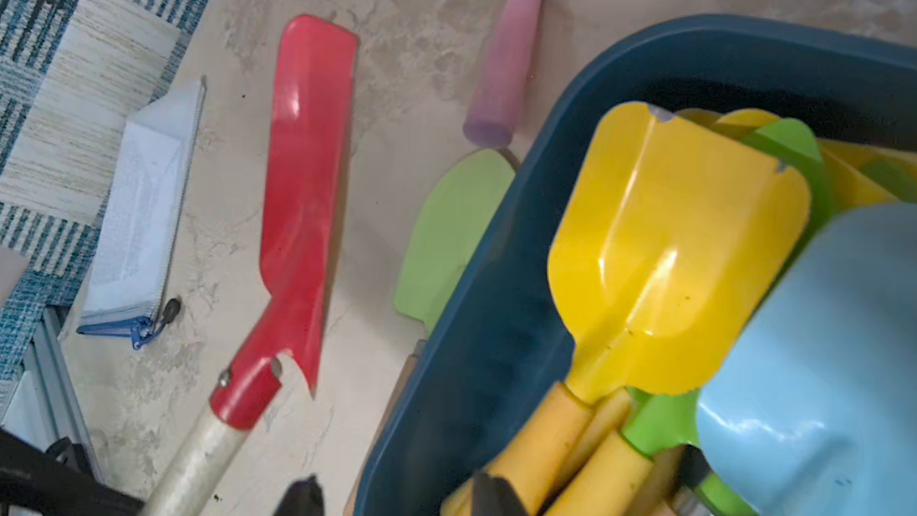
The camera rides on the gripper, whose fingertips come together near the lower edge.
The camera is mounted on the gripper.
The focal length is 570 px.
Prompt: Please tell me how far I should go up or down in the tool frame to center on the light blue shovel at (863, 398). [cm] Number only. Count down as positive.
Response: 2.1

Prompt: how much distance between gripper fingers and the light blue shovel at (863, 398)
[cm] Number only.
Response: 13.0

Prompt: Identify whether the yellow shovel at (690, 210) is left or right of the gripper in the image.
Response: right

